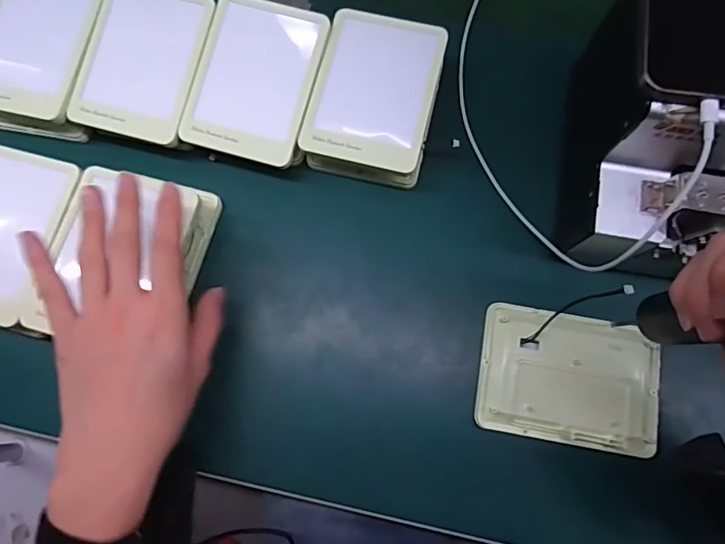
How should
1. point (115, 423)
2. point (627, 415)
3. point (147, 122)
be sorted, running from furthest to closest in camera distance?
1. point (147, 122)
2. point (627, 415)
3. point (115, 423)

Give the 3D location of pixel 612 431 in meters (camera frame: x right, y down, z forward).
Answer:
(0.187, 0.119, 0.365)

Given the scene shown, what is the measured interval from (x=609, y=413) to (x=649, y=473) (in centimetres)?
5.3

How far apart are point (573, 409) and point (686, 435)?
10.0 cm

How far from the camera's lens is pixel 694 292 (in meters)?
0.247

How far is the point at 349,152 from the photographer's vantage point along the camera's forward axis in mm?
397

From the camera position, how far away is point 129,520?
287mm

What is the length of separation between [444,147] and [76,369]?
0.331m

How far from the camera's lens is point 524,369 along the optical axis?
380 mm

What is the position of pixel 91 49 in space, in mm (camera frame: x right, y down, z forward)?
(-235, -194, 421)

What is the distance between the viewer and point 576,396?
1.226 feet

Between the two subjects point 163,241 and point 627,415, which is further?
point 627,415

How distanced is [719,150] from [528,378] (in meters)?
0.207

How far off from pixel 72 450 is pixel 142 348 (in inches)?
2.76

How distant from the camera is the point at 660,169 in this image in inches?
13.60

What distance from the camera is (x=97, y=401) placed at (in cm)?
29.3

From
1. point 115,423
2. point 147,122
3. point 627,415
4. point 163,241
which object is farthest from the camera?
point 147,122

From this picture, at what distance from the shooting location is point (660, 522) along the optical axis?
0.362m

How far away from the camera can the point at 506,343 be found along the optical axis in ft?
1.266

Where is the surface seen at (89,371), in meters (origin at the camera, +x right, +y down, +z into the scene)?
(-0.167, 0.061, 0.300)

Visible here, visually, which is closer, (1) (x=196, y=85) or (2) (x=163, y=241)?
(2) (x=163, y=241)

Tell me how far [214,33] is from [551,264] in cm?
34.7

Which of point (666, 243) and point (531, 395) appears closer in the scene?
point (666, 243)
